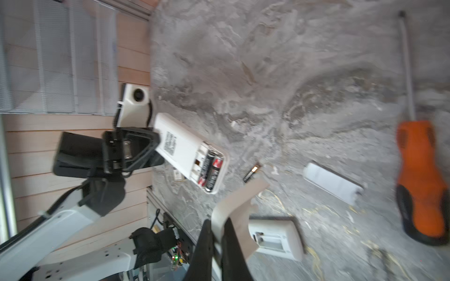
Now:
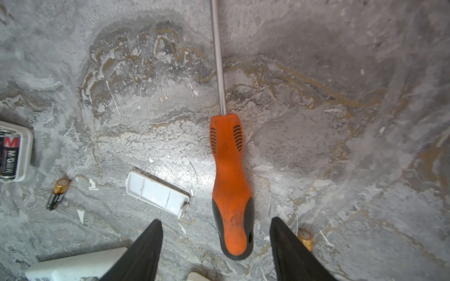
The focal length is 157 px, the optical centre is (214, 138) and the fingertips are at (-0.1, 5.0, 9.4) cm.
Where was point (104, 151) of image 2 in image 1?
[290, 148]
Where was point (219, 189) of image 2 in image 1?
[408, 175]
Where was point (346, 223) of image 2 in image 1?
out of view
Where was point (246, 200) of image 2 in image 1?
[442, 188]
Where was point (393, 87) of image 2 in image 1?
out of view
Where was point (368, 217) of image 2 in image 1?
out of view
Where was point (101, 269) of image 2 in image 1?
[274, 231]
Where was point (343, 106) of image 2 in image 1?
out of view
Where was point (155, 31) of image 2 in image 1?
[348, 74]
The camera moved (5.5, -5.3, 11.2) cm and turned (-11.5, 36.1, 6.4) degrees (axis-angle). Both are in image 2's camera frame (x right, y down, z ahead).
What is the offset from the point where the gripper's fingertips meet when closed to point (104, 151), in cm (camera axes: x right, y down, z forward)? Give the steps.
In image 1: (290, 148)
Lens distortion: small
Without the rotation = (290, 148) rotated by (11.5, -36.1, -6.4) degrees = (184, 113)
Parallax in x = 184 − 104 = 80 px
Pixels from centre = 184 − 214 = -30 px
Depth = (focal length × move right − pixels from centre × move ahead) / parallax = (157 × 5.5 − (-30) × 11.2) / 80 = (863.5 − (-336)) / 80 = 1199.5 / 80 = 15.0 cm
Right of the camera = (x − centre x) × depth / focal length = (104 − 214) × 15.0 / 157 = -10.5 cm
Down from the camera = (y − centre y) × depth / focal length = (151 − 138) × 15.0 / 157 = 1.2 cm
Offset = (right, down, depth) − fingertips = (-10.5, 1.2, 15.0) − (-0.1, 5.0, 9.4) = (-10.4, -3.8, 5.6) cm
Between the fingers? no
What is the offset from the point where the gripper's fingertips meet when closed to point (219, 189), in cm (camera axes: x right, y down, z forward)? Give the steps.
In image 1: (408, 175)
Lens distortion: small
Without the rotation = (408, 175) rotated by (11.5, -36.1, -6.4) degrees = (255, 125)
Parallax in y = 125 − 189 = -64 px
Pixels from centre = 125 − 138 = -13 px
Depth = (focal length × move down − pixels from centre × move ahead) / parallax = (157 × (-5.3) − (-13) × 11.2) / (-64) = (-832.1 − (-145.6)) / (-64) = -686.5 / (-64) = 10.7 cm
Right of the camera ≈ 0.3 cm
Down from the camera ≈ 3.3 cm
Offset = (right, down, depth) − fingertips = (0.3, 3.3, 10.7) − (-0.1, 5.0, 9.4) = (0.4, -1.7, 1.3) cm
Between the fingers? no
